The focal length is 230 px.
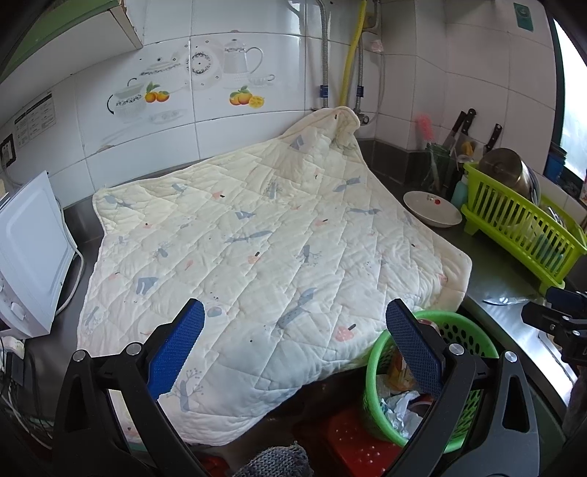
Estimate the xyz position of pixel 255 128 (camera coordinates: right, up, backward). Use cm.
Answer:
(-11.3, 30.6, -58.5)

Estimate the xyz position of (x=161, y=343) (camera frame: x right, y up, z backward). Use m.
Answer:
(-0.052, -0.041, -0.069)

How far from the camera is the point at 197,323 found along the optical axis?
0.099m

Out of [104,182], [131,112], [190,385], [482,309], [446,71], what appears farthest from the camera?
[446,71]

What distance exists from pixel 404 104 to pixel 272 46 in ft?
1.556

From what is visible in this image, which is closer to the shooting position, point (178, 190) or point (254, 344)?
point (254, 344)

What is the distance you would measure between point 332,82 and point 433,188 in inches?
19.81

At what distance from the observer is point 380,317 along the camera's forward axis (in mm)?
311

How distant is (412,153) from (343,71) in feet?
1.193

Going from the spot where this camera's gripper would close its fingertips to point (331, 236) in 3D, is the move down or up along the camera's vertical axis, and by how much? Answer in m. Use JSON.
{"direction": "up", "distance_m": 0.036}

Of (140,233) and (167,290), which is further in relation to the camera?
(140,233)

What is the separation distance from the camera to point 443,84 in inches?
23.35

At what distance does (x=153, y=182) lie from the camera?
483 mm

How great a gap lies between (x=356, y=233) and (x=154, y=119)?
1.856 feet

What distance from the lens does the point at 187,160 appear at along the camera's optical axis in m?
0.540

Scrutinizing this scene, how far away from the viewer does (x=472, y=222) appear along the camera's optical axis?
0.475 meters

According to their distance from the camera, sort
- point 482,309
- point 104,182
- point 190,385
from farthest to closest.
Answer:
point 104,182 > point 482,309 > point 190,385

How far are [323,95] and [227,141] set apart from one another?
1.048 ft

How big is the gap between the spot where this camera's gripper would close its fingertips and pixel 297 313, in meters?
0.201

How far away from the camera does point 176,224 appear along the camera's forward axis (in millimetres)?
499

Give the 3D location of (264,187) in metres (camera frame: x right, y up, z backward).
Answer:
(-0.084, 0.133, -0.596)

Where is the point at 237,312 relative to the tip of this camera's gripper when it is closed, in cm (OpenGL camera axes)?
(-8.6, -7.7, -18.6)

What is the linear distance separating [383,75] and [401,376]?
2.962 ft

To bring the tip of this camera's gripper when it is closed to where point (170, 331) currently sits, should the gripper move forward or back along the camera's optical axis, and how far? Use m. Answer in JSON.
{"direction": "back", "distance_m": 0.053}

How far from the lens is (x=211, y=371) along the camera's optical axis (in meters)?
0.239

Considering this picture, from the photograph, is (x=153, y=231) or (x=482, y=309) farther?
(x=153, y=231)

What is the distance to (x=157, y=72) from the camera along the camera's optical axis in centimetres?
36.4
